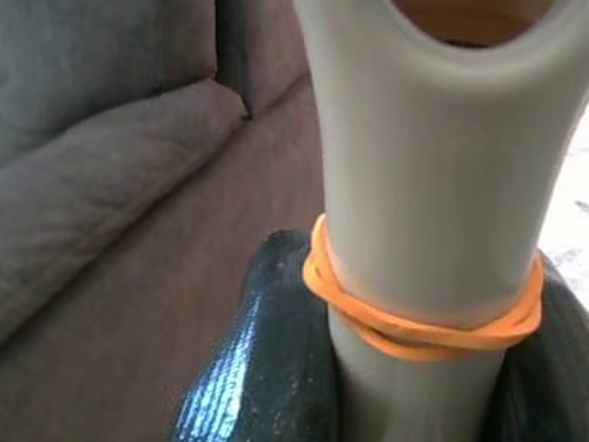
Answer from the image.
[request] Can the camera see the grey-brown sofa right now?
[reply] yes
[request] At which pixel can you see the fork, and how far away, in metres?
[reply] no fork in this image
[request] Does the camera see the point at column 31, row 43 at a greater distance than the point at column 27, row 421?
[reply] yes
